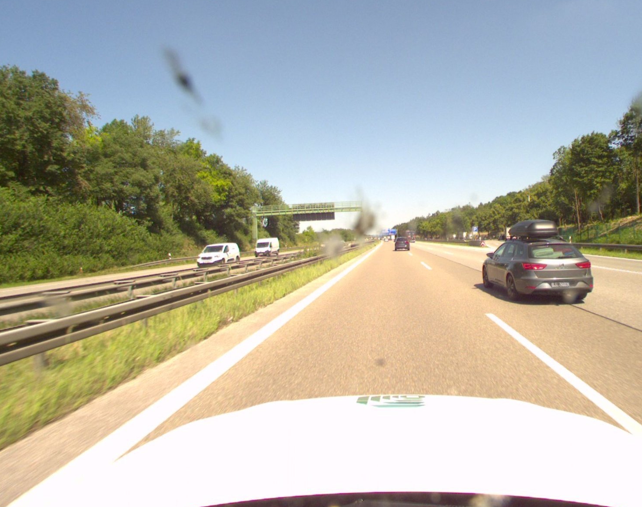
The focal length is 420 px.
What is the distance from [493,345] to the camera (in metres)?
5.82

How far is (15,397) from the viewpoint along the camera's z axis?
415 centimetres

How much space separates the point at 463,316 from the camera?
812 centimetres

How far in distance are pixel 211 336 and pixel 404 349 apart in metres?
3.21

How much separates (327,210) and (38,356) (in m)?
76.0

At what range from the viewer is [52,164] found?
4101 cm

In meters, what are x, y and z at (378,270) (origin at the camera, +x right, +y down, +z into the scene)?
(3.04, 0.86, 21.07)

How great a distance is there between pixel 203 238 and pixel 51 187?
89.1 feet

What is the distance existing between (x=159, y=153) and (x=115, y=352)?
5907 cm

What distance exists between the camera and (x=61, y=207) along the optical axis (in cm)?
4137

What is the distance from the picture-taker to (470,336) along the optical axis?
6.40 meters

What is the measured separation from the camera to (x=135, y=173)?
5068cm

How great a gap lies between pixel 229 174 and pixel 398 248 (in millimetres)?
36577

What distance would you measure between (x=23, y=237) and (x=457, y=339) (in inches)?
1438

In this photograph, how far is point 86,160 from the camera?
49140 mm

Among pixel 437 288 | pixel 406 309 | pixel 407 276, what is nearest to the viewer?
pixel 406 309

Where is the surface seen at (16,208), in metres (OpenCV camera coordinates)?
(-22.59, -3.43, 35.93)

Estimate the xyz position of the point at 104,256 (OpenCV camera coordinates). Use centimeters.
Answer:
(-1900, 15, 4173)

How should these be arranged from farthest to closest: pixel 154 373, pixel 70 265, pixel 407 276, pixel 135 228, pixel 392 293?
pixel 135 228, pixel 70 265, pixel 407 276, pixel 392 293, pixel 154 373

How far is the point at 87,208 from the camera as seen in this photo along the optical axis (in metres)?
44.2

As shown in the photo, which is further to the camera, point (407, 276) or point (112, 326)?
point (407, 276)

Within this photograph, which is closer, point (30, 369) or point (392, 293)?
point (30, 369)

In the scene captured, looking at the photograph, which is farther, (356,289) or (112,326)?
(356,289)
